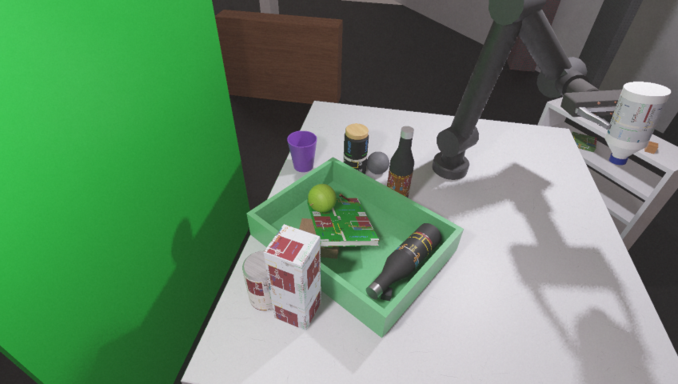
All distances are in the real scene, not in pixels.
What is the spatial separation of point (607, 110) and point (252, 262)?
0.791 metres

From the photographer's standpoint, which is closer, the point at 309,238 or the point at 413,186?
the point at 309,238

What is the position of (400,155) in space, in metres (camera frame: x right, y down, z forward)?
(0.146, -0.087, 0.932)

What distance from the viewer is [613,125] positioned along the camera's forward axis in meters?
0.740

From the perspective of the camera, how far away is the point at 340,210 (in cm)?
96.6

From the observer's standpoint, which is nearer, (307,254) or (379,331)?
(307,254)

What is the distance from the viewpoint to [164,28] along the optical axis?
1067mm

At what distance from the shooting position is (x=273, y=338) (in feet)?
2.483

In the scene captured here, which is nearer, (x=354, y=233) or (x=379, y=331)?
(x=379, y=331)

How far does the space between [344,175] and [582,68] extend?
25.27 inches

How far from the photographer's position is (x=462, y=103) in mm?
999

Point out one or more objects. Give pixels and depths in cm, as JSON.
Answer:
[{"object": "bottle", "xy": [402, 163], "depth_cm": 93.6}, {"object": "book", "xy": [344, 225], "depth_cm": 90.7}, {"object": "ball", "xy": [377, 162], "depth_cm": 109.6}, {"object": "box", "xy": [294, 275], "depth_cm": 66.0}]

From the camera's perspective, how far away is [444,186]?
111.0cm

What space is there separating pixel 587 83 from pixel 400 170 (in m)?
0.455

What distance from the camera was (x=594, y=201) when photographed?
1.076 metres

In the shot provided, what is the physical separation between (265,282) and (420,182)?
1.880ft

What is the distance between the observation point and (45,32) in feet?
2.366

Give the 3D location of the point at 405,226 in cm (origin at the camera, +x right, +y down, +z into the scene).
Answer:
(16.8, 8.8, 98.4)
